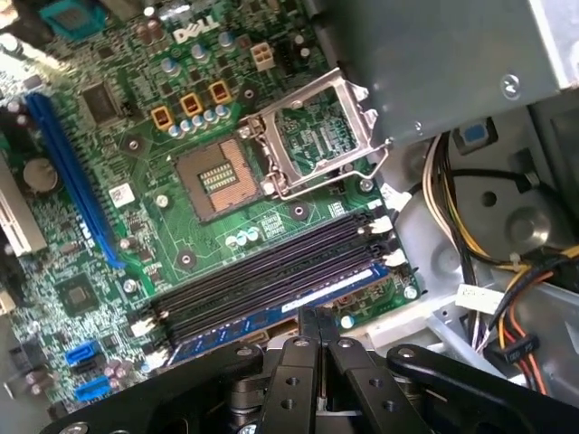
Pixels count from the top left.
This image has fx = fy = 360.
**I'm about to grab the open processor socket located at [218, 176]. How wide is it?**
My estimate is 3.9 centimeters.

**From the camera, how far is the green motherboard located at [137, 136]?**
About 21.0 centimeters from the camera.

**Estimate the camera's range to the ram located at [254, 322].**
It's 19.8 centimeters away.

